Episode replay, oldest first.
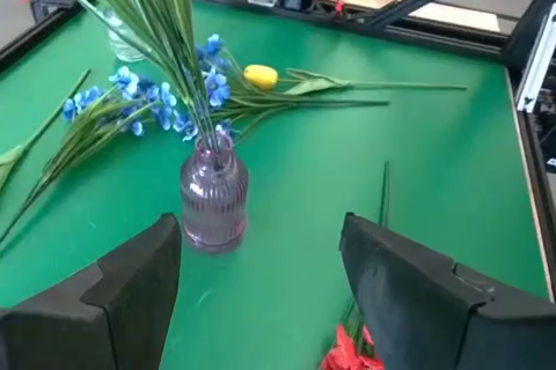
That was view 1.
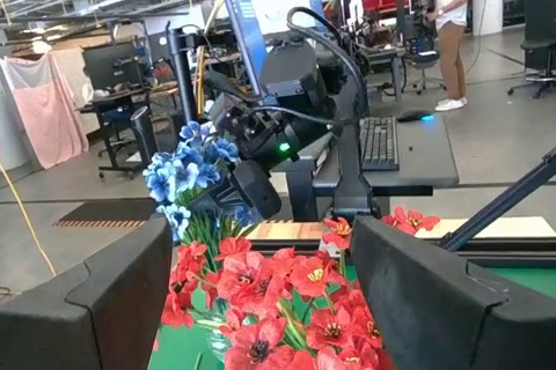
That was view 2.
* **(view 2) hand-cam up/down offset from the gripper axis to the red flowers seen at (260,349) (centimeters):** down 10.5
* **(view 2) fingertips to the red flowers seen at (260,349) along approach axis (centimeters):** 5.7
